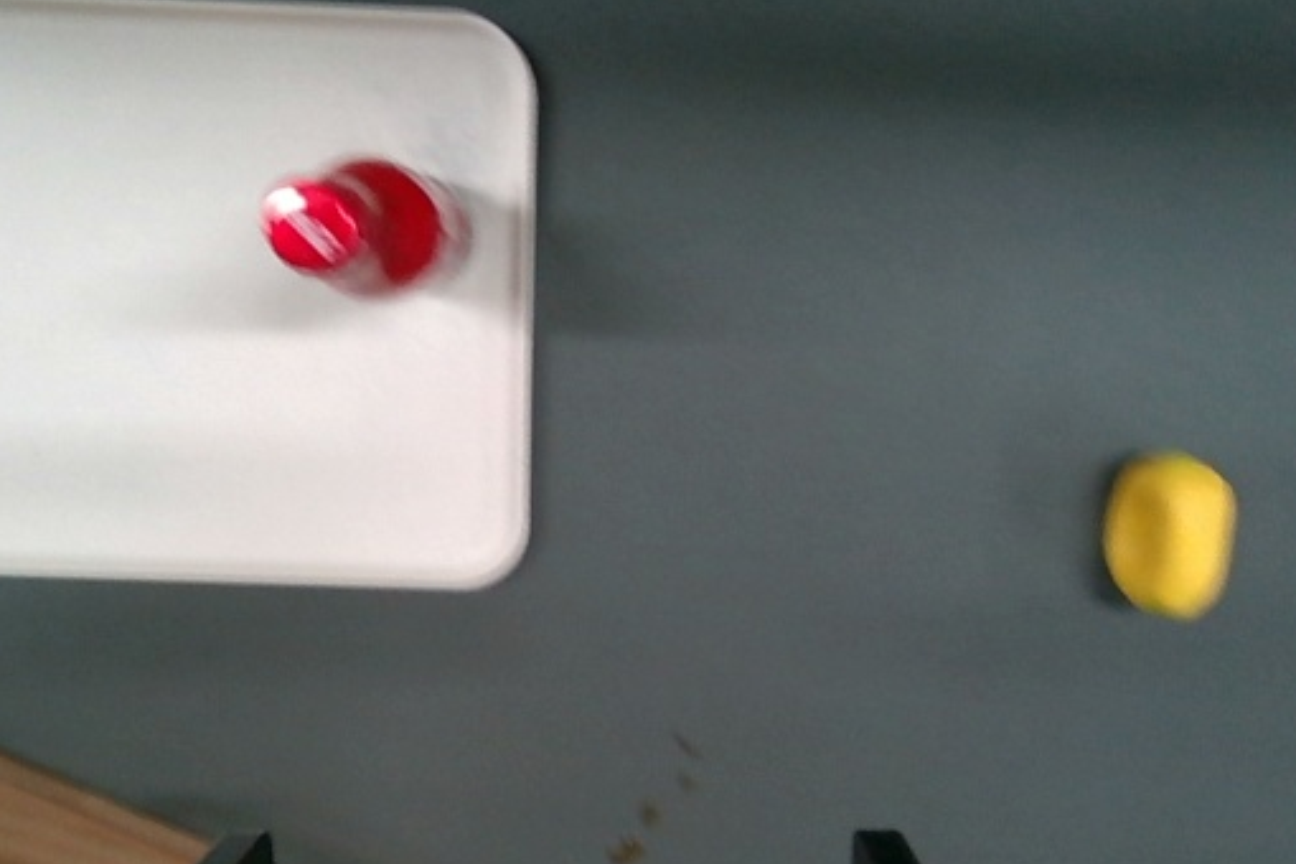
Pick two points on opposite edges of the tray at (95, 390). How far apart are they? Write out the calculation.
Actual size ≈ 27.3 cm
Edges: (150, 579), (167, 0)
Apparent size = √((167 - 150)² + (579 - 0)²) = 579 px
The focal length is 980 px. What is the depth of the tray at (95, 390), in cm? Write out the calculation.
Depth = focal length · actual size / apparent size = 980 · 27.3 / 579 = 46.2 cm
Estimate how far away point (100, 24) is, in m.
0.43
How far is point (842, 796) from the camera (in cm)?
54.8
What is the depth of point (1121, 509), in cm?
49.8
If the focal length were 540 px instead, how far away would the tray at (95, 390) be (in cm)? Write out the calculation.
Depth = focal length · actual size / apparent size = 540 · 27.3 / 579 = 25.5 cm
